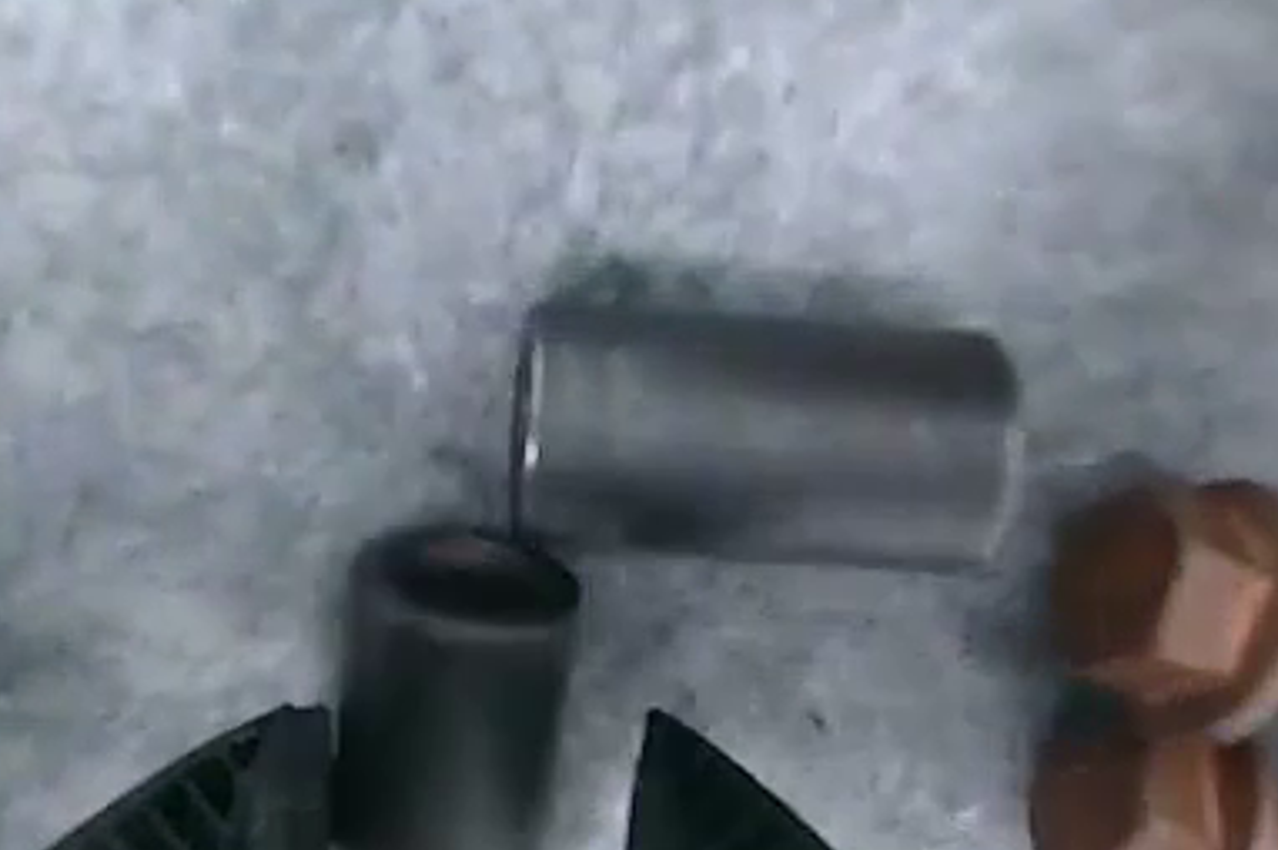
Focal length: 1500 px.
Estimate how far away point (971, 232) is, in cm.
11.5
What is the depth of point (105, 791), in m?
0.133
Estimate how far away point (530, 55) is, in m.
0.110
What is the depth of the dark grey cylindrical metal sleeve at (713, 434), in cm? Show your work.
True size ≈ 3.5 cm
Endpoints: (512, 421), (1023, 455)
Apparent size = √((1023 - 512)² + (455 - 421)²) = 512 px
Distance = focal length × true size / apparent size = 1500 × 3.5 / 512 = 10.3 cm
